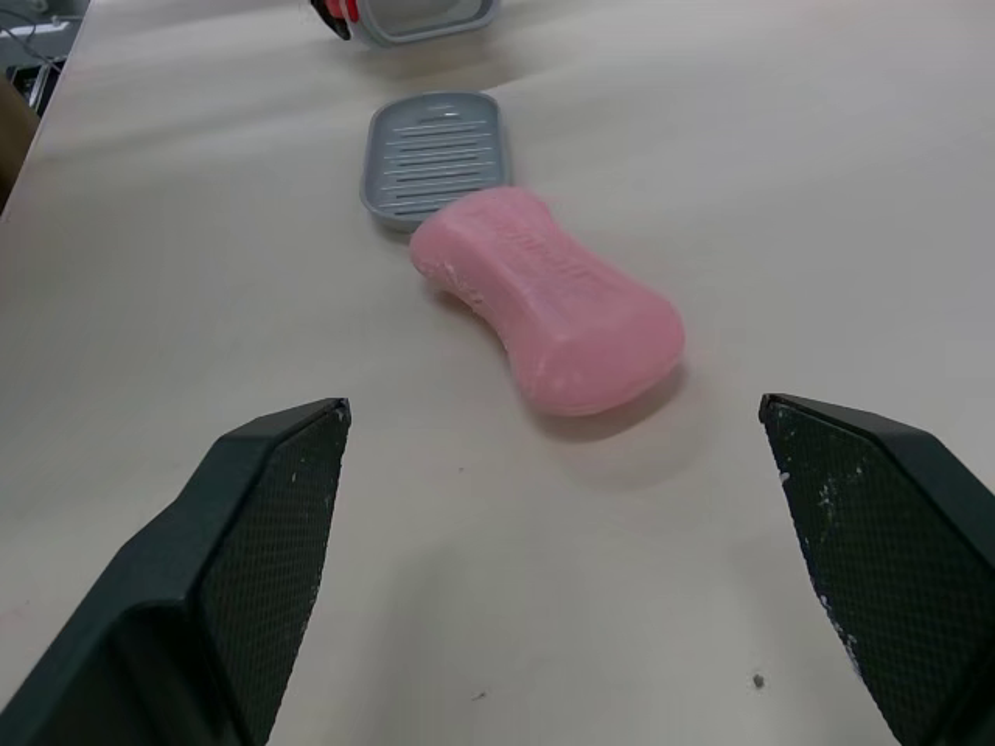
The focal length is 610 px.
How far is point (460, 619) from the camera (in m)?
0.126
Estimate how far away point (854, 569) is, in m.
0.078
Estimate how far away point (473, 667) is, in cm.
12.0
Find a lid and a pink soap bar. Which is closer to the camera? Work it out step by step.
Lid: at (437, 148), depth ~ 23.8 cm
Pink soap bar: at (588, 338), depth ~ 14.9 cm
Depths: 14.9 < 23.8
Closer to the camera: pink soap bar
